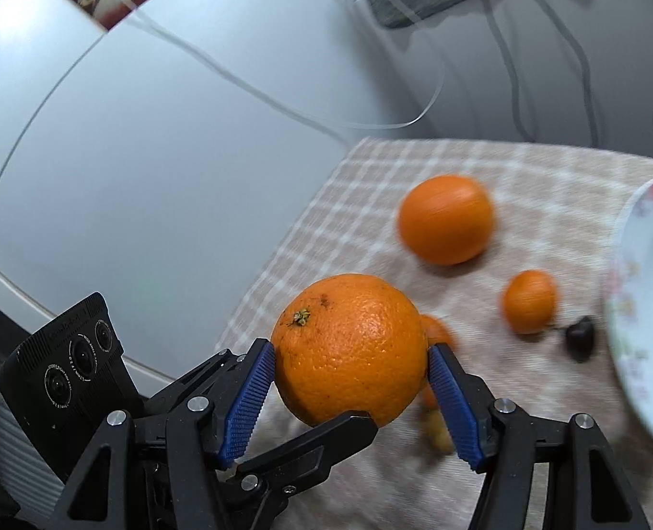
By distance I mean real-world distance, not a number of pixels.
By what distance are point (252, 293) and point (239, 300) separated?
0.104 ft

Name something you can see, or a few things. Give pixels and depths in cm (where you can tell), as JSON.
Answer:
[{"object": "small mandarin", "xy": [530, 298], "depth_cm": 13.0}, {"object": "white flowered plate", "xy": [634, 304]}, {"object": "large orange", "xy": [350, 346], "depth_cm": 10.0}, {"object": "dark fruit", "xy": [580, 335], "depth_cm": 10.9}]

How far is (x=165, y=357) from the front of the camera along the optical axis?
1.164 feet

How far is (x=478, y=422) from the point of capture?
6.3 cm

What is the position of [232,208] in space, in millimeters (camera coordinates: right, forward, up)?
(-123, 365, 74)

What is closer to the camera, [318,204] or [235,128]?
[235,128]

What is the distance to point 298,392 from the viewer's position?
10.5cm

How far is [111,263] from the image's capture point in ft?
0.959

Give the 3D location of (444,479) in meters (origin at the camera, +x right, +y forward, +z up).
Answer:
(0.066, 0.128, -0.124)

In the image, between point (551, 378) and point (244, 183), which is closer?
point (551, 378)

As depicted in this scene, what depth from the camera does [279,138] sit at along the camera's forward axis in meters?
0.375

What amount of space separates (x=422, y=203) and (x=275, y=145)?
260 mm

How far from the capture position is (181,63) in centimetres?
27.2

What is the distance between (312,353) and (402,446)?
0.111m

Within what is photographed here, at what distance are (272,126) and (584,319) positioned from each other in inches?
15.59

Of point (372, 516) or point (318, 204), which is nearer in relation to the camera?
point (372, 516)

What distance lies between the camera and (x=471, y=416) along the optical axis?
6.6 cm

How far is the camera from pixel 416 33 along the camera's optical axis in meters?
0.338
